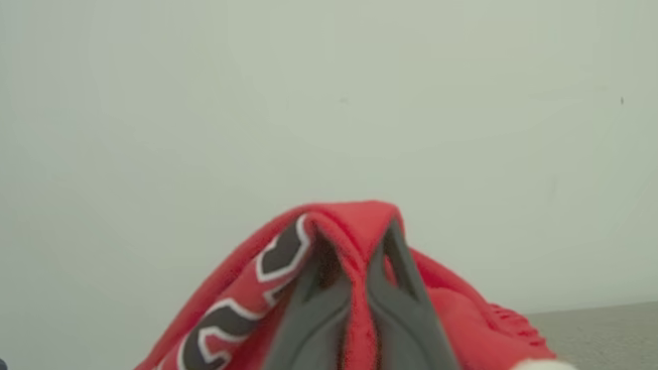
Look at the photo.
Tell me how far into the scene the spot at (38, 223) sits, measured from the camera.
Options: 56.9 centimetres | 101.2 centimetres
56.9 centimetres
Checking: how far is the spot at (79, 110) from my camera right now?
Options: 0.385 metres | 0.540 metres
0.540 metres
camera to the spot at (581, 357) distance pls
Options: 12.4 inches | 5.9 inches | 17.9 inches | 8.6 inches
17.9 inches
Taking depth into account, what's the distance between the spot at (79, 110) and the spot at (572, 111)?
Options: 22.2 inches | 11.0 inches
22.2 inches
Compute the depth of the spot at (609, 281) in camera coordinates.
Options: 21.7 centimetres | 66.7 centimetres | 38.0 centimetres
66.7 centimetres
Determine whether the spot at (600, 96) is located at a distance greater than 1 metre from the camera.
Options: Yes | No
No
